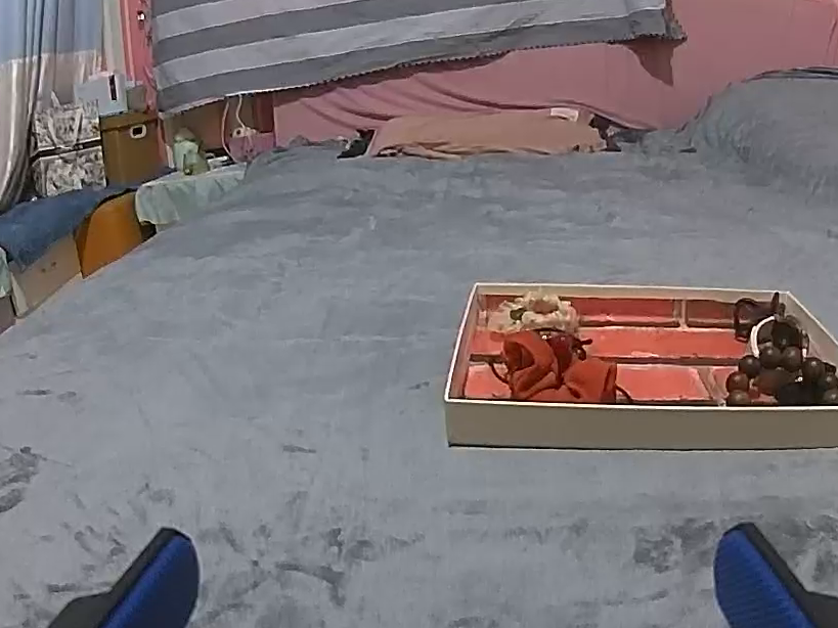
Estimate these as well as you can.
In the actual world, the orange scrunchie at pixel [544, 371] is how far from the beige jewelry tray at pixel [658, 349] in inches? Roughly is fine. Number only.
6
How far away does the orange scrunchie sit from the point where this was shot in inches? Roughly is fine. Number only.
18
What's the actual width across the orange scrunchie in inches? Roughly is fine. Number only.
3
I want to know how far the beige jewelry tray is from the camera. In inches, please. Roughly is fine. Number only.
22
